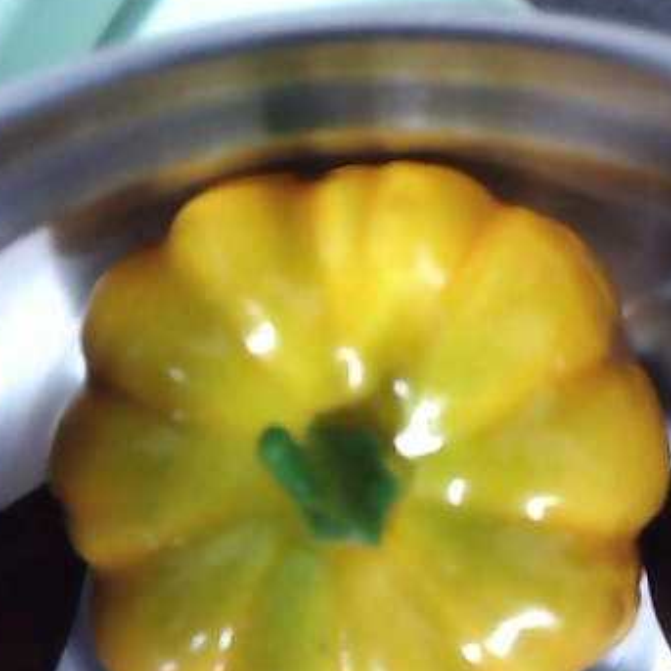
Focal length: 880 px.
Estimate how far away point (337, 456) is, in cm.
8.7
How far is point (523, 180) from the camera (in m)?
0.113
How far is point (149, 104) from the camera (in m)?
0.092
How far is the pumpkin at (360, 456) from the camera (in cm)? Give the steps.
Real span ≈ 6.6 cm
Edge pixels: (53, 460), (667, 453)
Span in the image = √((667 - 53)² + (460 - 453)²) = 614 px
Depth = focal length · real span / span in the image = 880 · 6.6 / 614 = 9.5 cm
